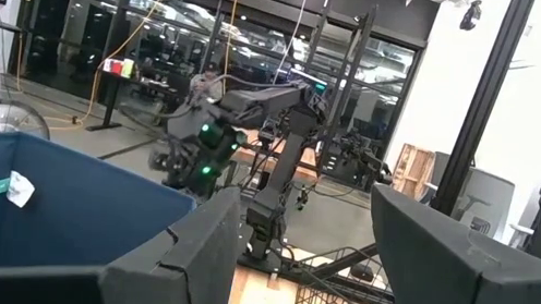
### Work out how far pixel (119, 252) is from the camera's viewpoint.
Estimated at 44.3cm.

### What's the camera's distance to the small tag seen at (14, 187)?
44.6cm from the camera.

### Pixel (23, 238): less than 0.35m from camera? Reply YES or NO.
NO.

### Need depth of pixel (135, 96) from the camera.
About 473.1cm.

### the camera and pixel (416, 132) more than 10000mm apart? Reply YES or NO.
NO.

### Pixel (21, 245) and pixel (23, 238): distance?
It's about 1.1cm.

